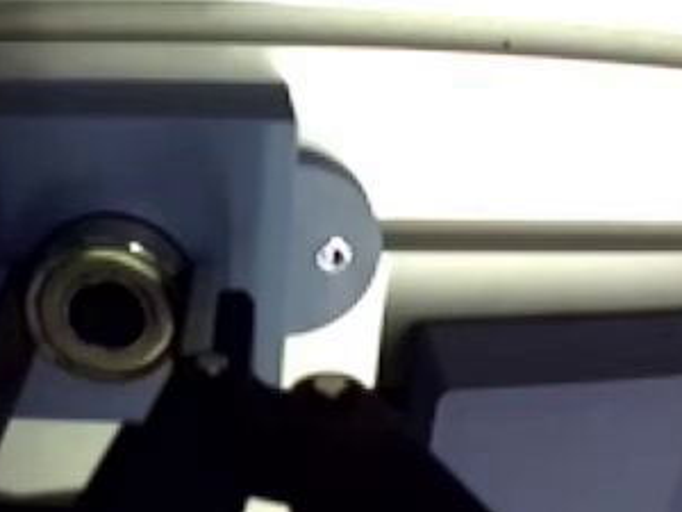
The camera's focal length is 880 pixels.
<question>i need the depth for the point at <498, 174>
A rough figure will do.</question>
<answer>20 cm.</answer>
<question>What distance separates the point at <494, 374> from the camera? A rough figure will do.</question>
<answer>20 cm.</answer>
<question>Distance from camera to the point at <576, 467> minus distance to the point at <310, 208>: what is it? A rough figure will do.</question>
<answer>5 cm.</answer>
<question>Camera-to-point at <337, 285> range? A rough figure will do.</question>
<answer>20 cm.</answer>
<question>Give the depth of the point at <494, 337> relative to the camera. A rough figure will do.</question>
<answer>22 cm.</answer>
<question>What is the distance between the camera and the point at <389, 110>? A rough figure will do.</question>
<answer>19 cm.</answer>
